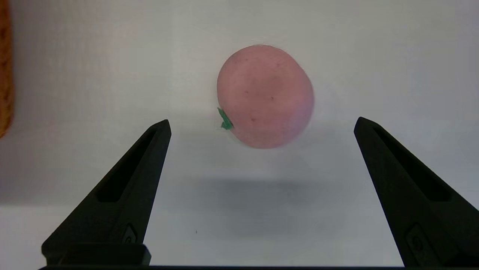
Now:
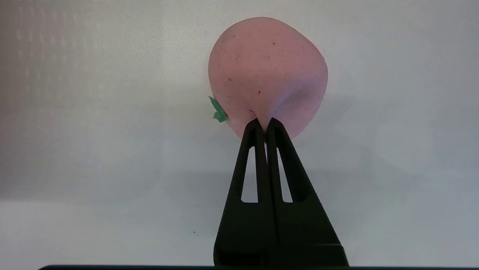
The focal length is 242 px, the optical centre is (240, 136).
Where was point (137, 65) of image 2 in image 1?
[147, 90]
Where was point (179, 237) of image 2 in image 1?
[180, 243]
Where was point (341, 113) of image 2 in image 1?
[323, 129]
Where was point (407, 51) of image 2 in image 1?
[377, 76]
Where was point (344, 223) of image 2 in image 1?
[331, 228]
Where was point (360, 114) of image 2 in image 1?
[339, 129]
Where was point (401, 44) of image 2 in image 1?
[371, 70]
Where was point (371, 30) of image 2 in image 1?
[345, 59]
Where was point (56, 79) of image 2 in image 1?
[76, 102]
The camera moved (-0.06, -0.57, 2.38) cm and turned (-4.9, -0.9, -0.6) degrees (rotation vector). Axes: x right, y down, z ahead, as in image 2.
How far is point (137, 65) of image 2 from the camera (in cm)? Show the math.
Match in image 1: (147, 90)
Lens distortion: small
Corrected for the turn = (147, 90) rotated by (4.9, 0.9, 0.6) degrees = (150, 68)
Disparity in x = 150 − 137 = 13 px
Pixels from centre = 150 − 240 = -90 px
Depth = (focal length × move right − pixels from centre × move ahead) ÷ disparity = (242 × (-0.06) − (-90) × 2.38) ÷ 13 = (-14.52 − (-214.2)) ÷ 13 = 199.68 ÷ 13 = 15.4 cm
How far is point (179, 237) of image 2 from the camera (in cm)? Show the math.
Match in image 1: (180, 243)
Lens distortion: small
Corrected for the turn = (180, 243) rotated by (4.9, 0.9, 0.6) degrees = (185, 218)
Disparity in y = 218 − 237 = -19 px
Pixels from centre = 218 − 136 = 82 px
Depth = (focal length × move down − pixels from centre × move ahead) ÷ disparity = (242 × (-0.57) − 82 × 2.38) ÷ (-19) = (-137.94 − 195.16) ÷ (-19) = -333.1 ÷ (-19) = 17.5 cm
